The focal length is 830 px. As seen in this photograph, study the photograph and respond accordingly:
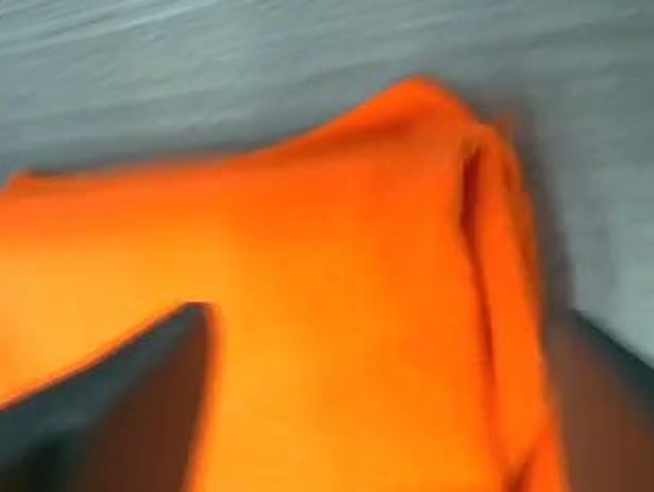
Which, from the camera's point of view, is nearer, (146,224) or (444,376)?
(444,376)

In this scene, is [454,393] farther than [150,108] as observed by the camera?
No

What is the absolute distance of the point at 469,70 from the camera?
0.212m

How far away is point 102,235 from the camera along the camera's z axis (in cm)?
24.9

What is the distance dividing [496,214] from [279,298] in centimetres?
6.4

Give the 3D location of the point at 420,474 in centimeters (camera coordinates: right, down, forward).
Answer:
(2.4, 5.8, 21.2)

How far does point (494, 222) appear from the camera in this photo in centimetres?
18.7

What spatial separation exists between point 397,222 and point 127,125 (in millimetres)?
125

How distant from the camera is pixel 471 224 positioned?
0.619 feet

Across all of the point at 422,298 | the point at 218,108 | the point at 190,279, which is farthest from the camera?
the point at 218,108

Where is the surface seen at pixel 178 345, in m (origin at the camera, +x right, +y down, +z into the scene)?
(-0.021, 0.014, 0.123)

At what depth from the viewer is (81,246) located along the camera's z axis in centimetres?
25.3

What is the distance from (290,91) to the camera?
9.56 inches

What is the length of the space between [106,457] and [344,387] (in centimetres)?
12.5

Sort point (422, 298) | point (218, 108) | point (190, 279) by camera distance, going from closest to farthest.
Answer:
point (422, 298)
point (190, 279)
point (218, 108)

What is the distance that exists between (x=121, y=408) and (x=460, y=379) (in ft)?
0.374

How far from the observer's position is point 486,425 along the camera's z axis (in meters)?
0.200

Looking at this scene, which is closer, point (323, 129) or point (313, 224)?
point (313, 224)

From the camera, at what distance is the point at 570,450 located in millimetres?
128

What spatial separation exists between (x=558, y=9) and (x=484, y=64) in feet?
0.077

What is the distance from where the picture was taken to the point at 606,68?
0.193m

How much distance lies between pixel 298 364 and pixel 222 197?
0.159 ft

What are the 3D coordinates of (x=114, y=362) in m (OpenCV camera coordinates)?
(-0.028, 0.015, 0.112)
